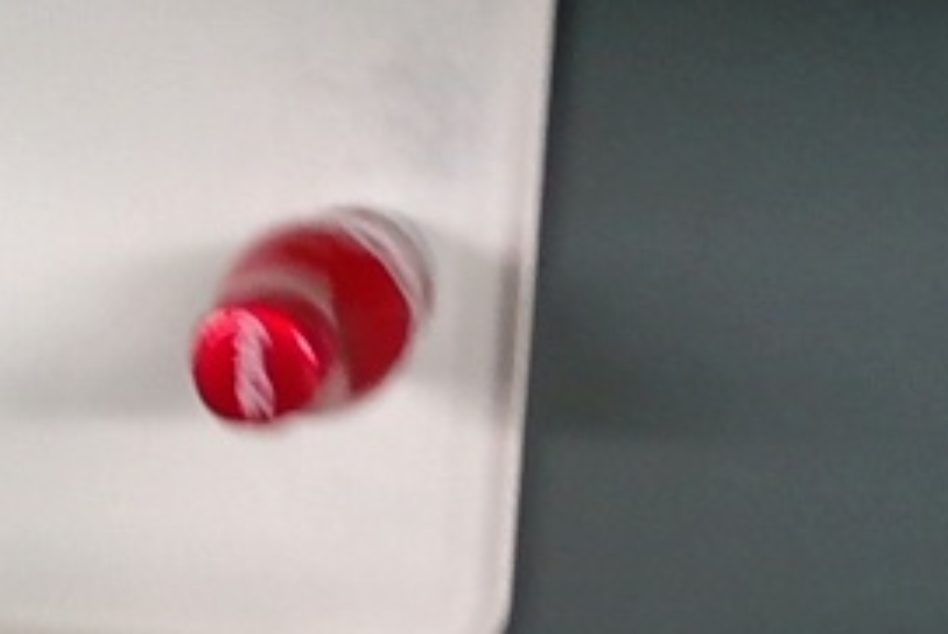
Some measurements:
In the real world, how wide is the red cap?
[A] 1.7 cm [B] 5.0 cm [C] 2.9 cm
C
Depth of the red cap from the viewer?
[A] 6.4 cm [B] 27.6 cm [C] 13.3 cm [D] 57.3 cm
B
